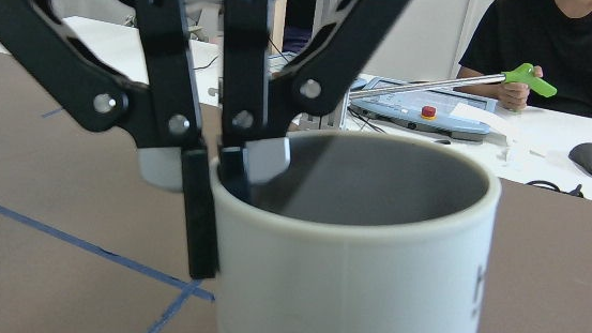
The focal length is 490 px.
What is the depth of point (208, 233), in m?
0.130
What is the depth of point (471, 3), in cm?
227.5
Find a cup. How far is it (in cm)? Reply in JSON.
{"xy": [352, 262], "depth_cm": 10.8}
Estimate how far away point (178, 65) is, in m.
0.124
